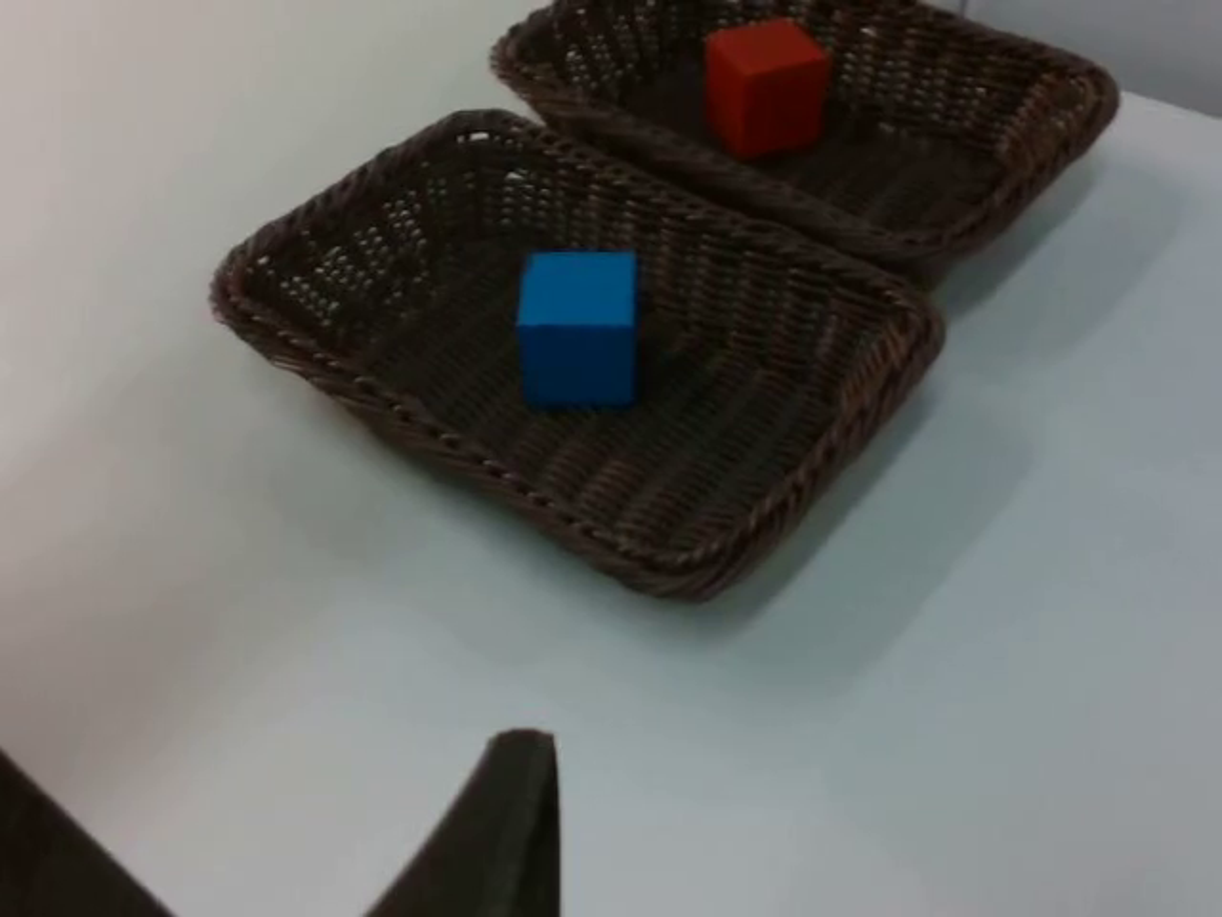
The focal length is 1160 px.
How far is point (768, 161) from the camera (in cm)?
64.1
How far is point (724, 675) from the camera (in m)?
0.453
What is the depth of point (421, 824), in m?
0.418
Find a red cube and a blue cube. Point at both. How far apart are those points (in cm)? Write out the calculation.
Red cube: pixel (766, 67), depth ≈ 60.5 cm
Blue cube: pixel (579, 295), depth ≈ 50.8 cm
Gap across the image ≈ 16.3 cm
Depth gap = 60.5 - 50.8 = 9.7 cm
Straight-line distance = √(gap across the image² + depth gap²) = √(16.3² + 9.7²) = 19.0 cm
